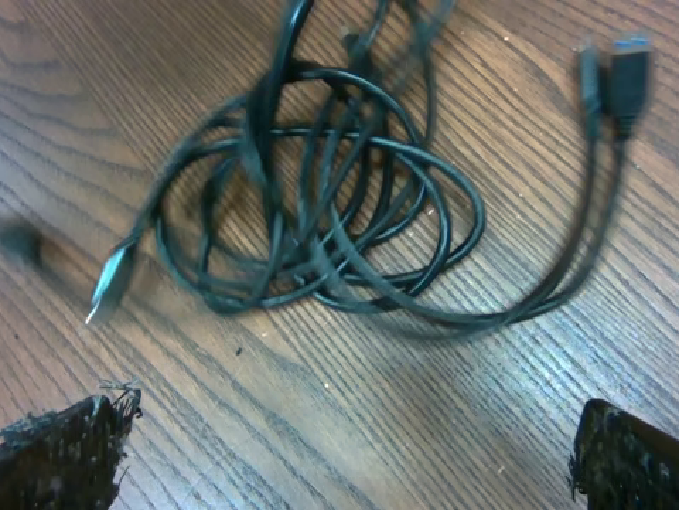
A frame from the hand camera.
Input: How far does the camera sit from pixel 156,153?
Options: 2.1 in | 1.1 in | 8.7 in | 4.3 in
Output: 8.7 in
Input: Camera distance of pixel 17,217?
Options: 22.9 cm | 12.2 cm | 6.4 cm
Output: 22.9 cm
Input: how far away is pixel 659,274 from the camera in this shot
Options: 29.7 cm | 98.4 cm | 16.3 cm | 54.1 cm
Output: 16.3 cm
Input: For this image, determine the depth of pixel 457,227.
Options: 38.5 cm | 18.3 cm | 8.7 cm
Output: 18.3 cm
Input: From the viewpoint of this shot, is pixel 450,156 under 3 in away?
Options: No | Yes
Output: No
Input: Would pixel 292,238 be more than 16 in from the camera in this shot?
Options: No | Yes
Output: No
